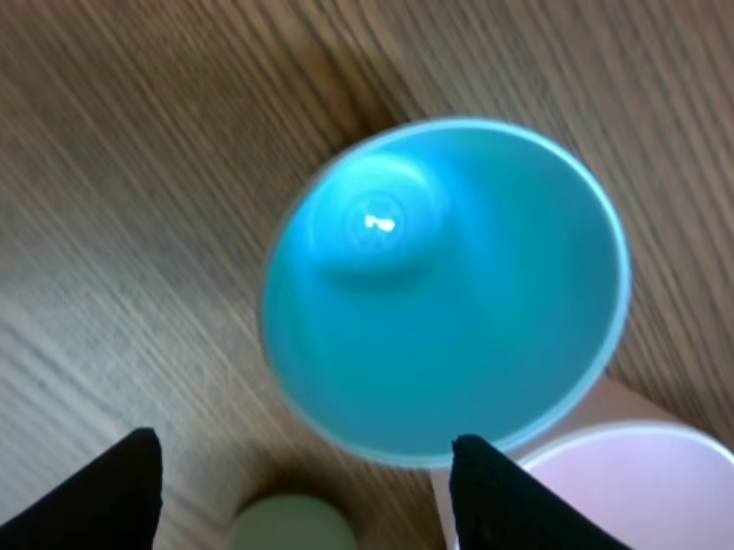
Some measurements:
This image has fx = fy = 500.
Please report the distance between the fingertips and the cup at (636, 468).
0.080 m
